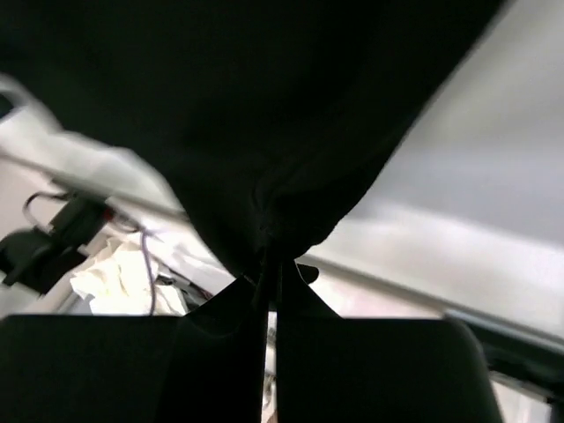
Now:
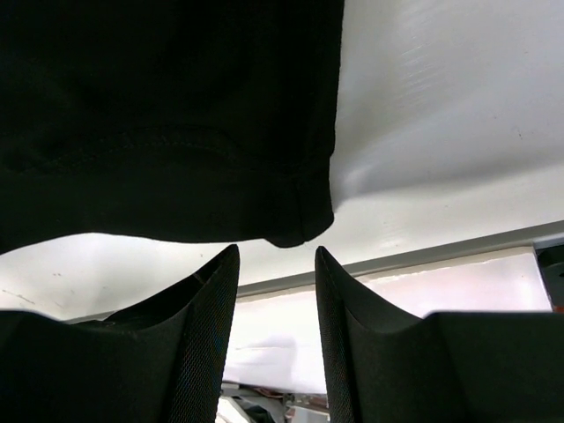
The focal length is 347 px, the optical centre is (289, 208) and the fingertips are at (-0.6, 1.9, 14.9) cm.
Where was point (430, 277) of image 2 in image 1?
[366, 294]
